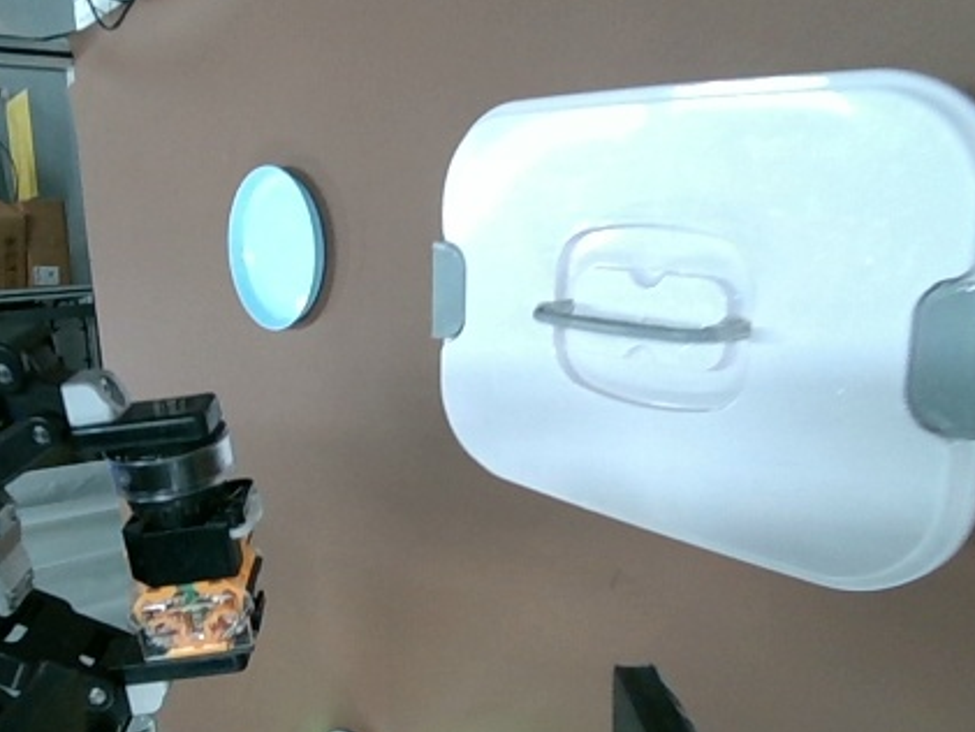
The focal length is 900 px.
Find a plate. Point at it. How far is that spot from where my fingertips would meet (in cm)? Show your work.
Where the fingertips would meet: at (349, 684), depth ≈ 16.4 cm
Plate: at (276, 239), depth ≈ 101.6 cm
Ahead = object depth - fingertip depth = 101.6 - 16.4 = 85.2 cm
Right of the fingertips ≈ -13.8 cm
Down from the fingertips ≈ -19.4 cm
Distance = sqrt(ahead^2 + right^2 + down^2) = sqrt(85.2^2 + (-13.8)^2 + (-19.4)^2) = 88.5 cm
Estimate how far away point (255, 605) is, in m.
0.287
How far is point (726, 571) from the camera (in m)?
0.635
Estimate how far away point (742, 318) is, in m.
0.442
